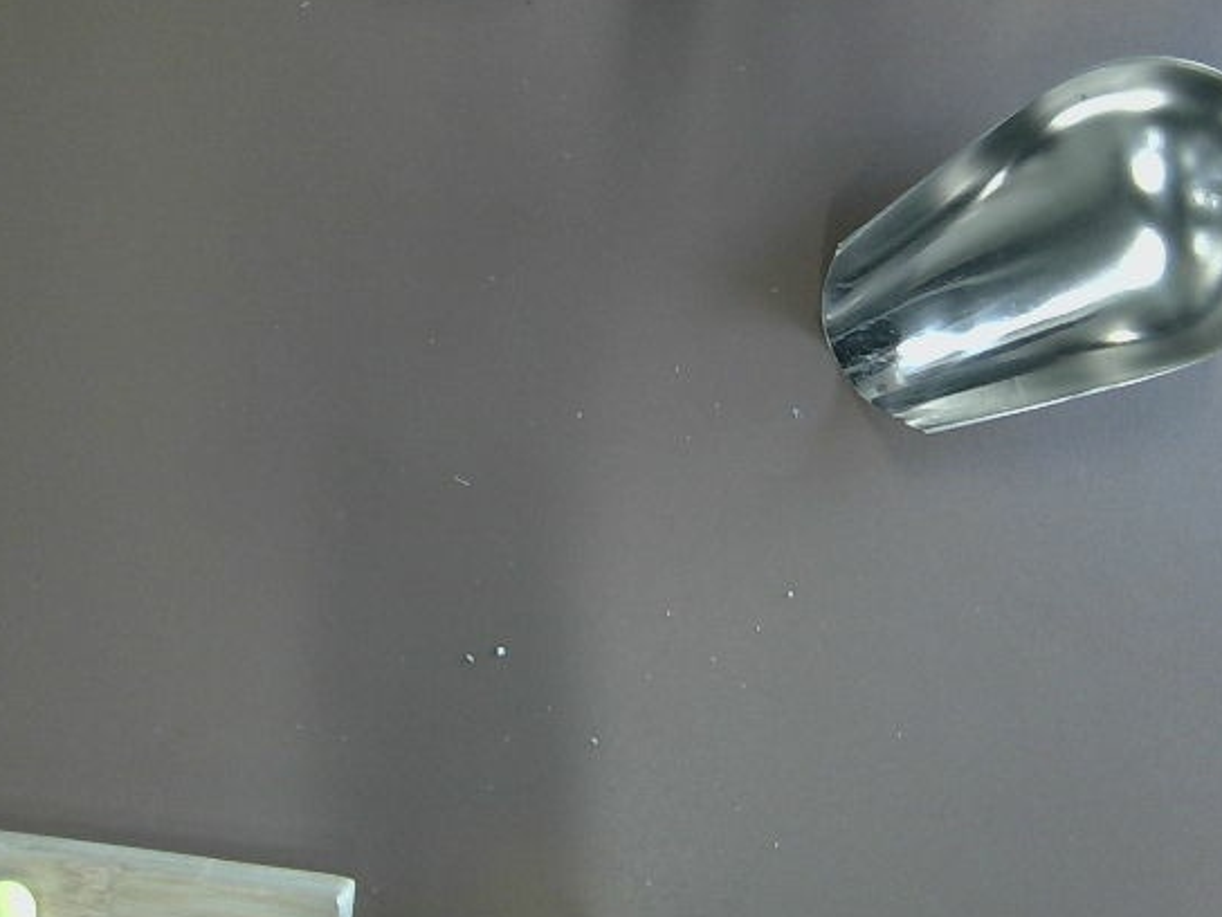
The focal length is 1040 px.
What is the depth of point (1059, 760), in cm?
36.1
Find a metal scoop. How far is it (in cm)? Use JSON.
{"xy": [1059, 248], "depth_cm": 33.3}
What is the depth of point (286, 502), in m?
0.36
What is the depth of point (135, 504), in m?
0.36
